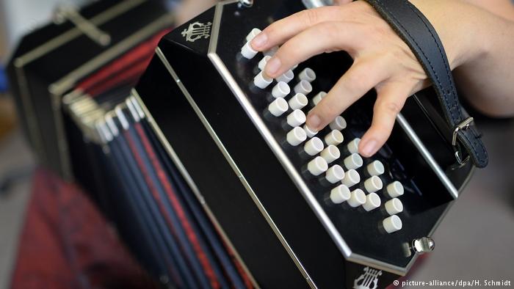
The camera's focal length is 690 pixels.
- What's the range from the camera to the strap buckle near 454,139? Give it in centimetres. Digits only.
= 51.0
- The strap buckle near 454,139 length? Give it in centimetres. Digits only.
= 3.2
